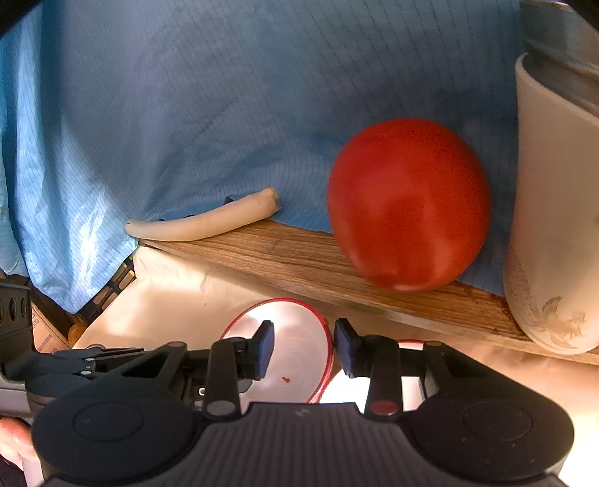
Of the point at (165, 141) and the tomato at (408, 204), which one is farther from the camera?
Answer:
the point at (165, 141)
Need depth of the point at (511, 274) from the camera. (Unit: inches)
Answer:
approx. 3.2 inches
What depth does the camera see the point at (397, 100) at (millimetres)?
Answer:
approx. 94 millimetres
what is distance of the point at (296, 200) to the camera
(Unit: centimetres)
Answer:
approx. 18.2 centimetres
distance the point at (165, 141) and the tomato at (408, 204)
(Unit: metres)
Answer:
approx. 0.225 metres
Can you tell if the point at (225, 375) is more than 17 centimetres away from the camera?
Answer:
no
